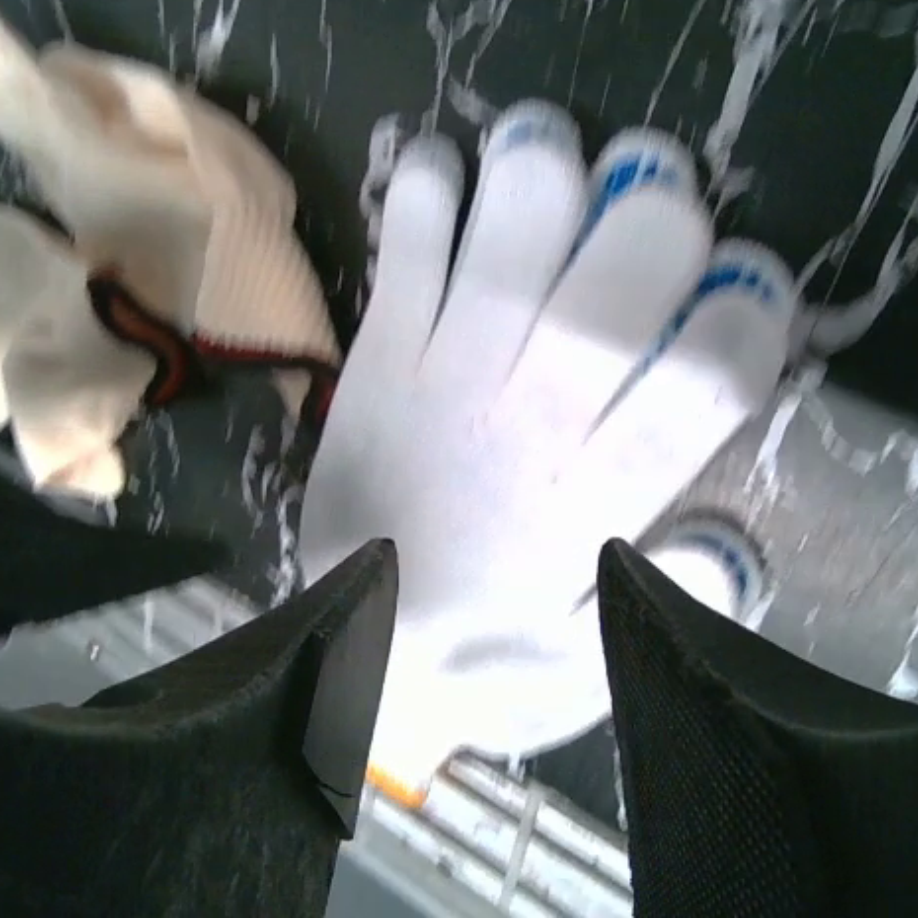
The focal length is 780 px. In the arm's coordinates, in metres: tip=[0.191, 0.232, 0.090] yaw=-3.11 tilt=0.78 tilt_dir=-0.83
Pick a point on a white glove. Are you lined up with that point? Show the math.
White glove: at (466, 445)
Going straight down, the gripper lands at: (635, 465)
Error right in the picture: about -0.051 m
Error up in the picture: about -0.001 m
Picture right, in the arm's axes = (cos(yaw), sin(yaw)) = (cos(-3.11), sin(-3.11)) = (-1.000, -0.032)
Picture up, in the arm's axes = (-sin(yaw), cos(yaw)) = (0.032, -1.000)
Move = error right * picture right + error up * picture up = -0.051 * (-1.000, -0.032) + (-0.001) * (0.032, -1.000) = (0.051, 0.003) m
Goal = tip + move = (0.191, 0.232) + (0.051, 0.003) = (0.242, 0.235) m
Distance to move = sqrt(0.051^2 + 0.003^2) = 0.051 m
Lined up (within 0.02 m)? 0.051 >= 0.02, so no
